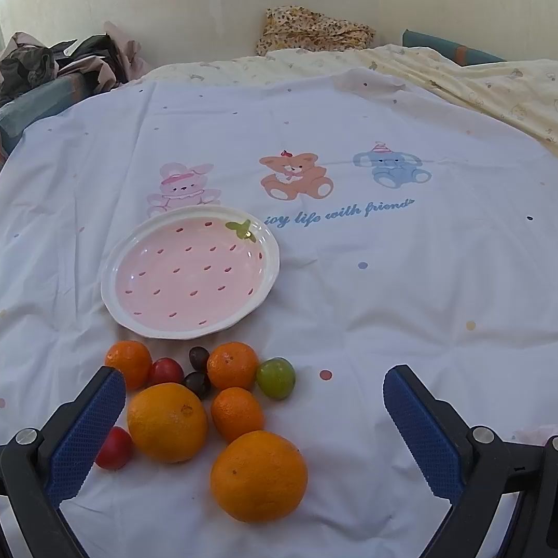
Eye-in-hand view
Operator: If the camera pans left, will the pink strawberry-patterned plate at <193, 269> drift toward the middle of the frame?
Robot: Yes.
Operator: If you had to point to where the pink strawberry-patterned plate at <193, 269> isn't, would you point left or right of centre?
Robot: Right.
